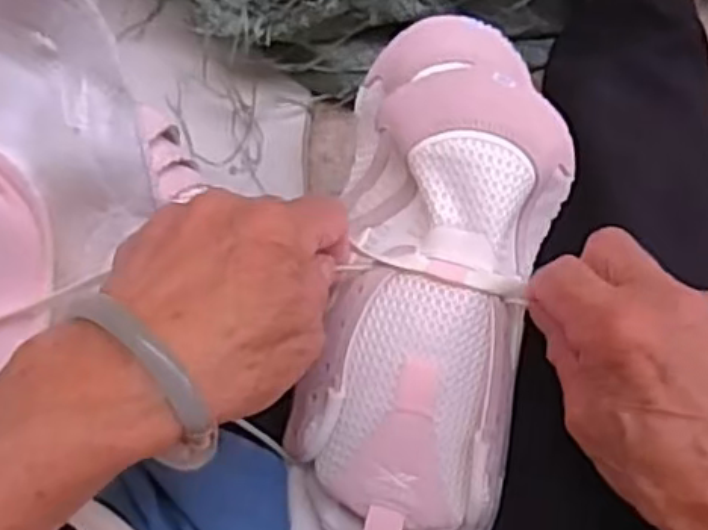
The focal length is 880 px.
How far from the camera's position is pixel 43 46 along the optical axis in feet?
1.085

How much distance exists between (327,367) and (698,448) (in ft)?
0.487

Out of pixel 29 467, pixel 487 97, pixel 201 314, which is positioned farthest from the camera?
pixel 487 97

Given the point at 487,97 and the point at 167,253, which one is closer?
the point at 167,253

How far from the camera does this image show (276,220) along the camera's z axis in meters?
0.301

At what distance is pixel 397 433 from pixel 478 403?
0.035m

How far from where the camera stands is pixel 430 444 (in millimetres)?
349

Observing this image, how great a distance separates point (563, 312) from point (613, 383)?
3.4 cm

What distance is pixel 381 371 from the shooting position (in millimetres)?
352

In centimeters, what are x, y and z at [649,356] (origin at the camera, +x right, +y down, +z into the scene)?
(9.8, 3.0, 28.4)

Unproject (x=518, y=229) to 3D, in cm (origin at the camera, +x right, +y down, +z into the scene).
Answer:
(7.1, -1.5, 37.5)

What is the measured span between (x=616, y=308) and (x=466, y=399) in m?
0.084

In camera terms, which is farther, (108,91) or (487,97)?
(487,97)

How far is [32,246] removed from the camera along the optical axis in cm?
36.1

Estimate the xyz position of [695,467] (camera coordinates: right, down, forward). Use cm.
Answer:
(11.1, 6.6, 27.7)

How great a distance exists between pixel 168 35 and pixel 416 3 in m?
0.206

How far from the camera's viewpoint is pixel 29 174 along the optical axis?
0.347m

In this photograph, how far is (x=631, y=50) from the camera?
0.579 m

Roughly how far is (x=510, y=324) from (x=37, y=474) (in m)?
0.199

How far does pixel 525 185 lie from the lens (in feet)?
1.178

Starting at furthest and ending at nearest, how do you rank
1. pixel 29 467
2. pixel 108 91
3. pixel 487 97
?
pixel 487 97 > pixel 108 91 > pixel 29 467

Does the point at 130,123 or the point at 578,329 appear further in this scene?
the point at 130,123

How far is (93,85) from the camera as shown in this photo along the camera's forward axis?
1.097 feet
